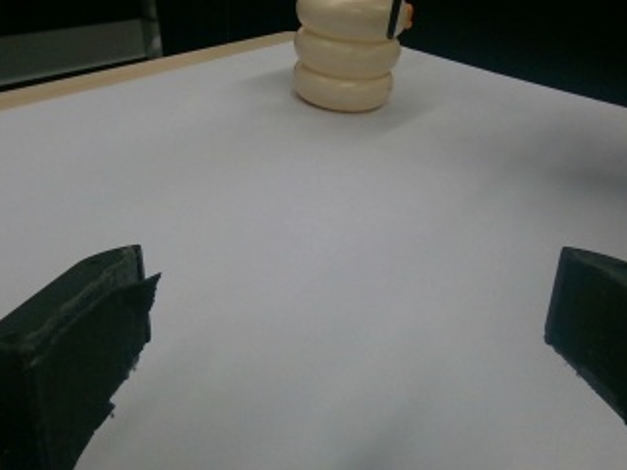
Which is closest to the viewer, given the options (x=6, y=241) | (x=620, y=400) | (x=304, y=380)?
(x=620, y=400)

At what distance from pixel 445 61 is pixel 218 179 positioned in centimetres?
42.0

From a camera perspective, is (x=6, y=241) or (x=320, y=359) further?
(x=6, y=241)

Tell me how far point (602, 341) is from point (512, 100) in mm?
472

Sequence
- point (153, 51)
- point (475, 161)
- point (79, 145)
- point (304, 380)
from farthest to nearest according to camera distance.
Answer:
1. point (153, 51)
2. point (475, 161)
3. point (79, 145)
4. point (304, 380)

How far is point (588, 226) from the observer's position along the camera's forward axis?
305 mm

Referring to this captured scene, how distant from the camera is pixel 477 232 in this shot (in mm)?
286

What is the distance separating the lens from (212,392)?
0.585 ft

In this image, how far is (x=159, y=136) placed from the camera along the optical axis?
1.126 ft

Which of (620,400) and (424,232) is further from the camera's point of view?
(424,232)

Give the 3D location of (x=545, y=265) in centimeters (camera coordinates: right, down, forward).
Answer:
(14.5, 1.9, 26.6)

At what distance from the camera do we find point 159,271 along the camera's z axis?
0.229 m

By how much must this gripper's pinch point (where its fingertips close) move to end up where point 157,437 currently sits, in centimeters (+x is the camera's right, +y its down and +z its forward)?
(-6.8, 7.0, 4.8)

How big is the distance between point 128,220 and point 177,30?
180.4cm

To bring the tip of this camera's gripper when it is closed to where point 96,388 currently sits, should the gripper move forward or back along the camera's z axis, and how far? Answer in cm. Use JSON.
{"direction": "back", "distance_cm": 4.3}

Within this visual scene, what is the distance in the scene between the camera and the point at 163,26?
5.859 ft

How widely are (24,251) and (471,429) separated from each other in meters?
0.241

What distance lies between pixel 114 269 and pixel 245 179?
236mm

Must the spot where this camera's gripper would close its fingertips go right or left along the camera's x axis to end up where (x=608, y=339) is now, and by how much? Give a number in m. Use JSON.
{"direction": "right", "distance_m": 0.046}

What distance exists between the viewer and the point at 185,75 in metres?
0.450

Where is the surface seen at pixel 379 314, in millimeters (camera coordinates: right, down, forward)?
(34, 41, 222)

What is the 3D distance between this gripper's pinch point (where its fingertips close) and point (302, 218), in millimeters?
166

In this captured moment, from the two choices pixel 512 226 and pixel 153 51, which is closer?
pixel 512 226

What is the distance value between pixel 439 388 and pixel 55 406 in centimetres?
16.7

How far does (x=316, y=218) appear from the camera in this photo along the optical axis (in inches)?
11.01

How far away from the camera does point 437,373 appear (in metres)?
0.198

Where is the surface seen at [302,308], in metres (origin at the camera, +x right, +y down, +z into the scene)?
(-0.006, 0.038, 0.219)
